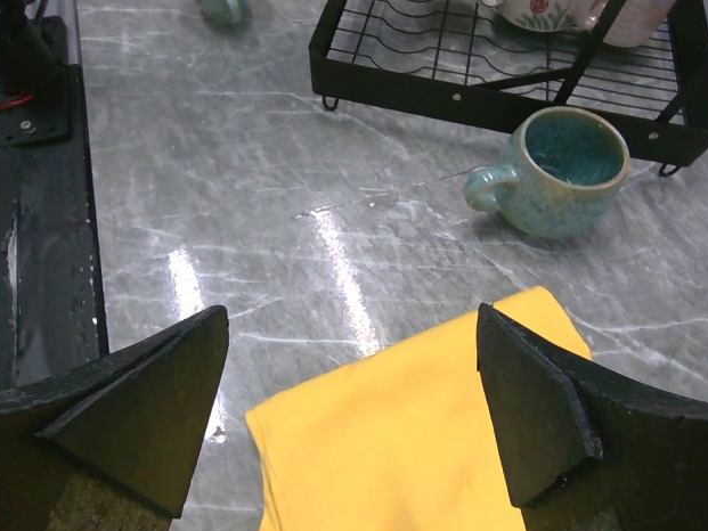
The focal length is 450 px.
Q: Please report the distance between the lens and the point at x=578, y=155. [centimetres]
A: Approx. 41.1 centimetres
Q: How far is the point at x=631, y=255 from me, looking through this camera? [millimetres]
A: Approx. 417 millimetres
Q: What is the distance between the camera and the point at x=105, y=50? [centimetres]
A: Approx. 53.4 centimetres
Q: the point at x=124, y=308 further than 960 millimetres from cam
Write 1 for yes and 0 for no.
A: 0
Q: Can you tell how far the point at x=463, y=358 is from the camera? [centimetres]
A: Approx. 33.8 centimetres
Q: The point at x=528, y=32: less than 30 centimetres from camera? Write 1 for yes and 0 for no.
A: 0
